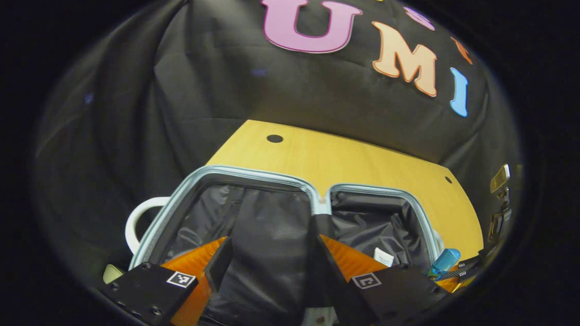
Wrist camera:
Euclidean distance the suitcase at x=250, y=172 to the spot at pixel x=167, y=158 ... 0.614 m
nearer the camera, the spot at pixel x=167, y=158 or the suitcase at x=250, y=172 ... the suitcase at x=250, y=172
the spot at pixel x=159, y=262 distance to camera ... 0.132 m
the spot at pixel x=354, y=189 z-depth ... 0.291 m
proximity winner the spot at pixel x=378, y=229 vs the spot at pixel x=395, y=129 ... the spot at pixel x=378, y=229
